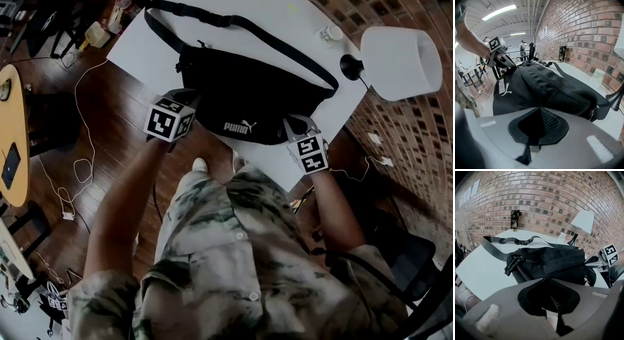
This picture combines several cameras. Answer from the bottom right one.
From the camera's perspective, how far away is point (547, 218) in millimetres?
434

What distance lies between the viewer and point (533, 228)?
505 millimetres

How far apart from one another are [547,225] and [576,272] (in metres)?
0.515

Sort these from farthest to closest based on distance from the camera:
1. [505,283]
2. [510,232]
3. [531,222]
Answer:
[531,222] > [510,232] > [505,283]

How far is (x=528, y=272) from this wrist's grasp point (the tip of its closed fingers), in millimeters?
53

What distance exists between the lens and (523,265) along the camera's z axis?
0.127 meters

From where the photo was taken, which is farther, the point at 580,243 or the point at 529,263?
the point at 580,243

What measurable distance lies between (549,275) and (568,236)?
592mm

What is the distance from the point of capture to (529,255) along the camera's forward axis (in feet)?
0.482

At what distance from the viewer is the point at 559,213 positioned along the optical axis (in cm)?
38.3

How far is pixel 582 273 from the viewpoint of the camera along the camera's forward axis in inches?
5.09

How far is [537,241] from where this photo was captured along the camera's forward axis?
1.146 feet

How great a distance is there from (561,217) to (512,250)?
0.539 m

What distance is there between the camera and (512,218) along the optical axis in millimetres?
371

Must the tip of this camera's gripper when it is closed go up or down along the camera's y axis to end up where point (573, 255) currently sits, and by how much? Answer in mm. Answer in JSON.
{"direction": "up", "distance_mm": 49}

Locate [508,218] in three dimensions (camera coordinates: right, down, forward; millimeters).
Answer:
(-355, -403, 447)

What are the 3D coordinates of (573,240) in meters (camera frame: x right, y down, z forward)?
(0.353, -0.156, 0.440)

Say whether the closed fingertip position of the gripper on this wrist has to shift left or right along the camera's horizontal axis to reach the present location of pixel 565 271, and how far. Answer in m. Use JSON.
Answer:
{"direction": "right", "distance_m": 0.048}

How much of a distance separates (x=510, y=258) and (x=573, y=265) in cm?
19.0

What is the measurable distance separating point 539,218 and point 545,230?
14.7 centimetres

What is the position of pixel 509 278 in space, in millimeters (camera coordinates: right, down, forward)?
(-89, 69, 131)

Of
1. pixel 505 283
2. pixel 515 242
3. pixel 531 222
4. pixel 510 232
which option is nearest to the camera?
pixel 505 283

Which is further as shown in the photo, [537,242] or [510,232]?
[510,232]

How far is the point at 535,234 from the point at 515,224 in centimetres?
22.1

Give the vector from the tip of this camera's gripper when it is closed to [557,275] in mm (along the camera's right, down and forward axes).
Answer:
(24, 0, 7)

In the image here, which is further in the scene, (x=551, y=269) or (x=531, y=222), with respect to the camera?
(x=531, y=222)

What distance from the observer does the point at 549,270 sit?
123mm
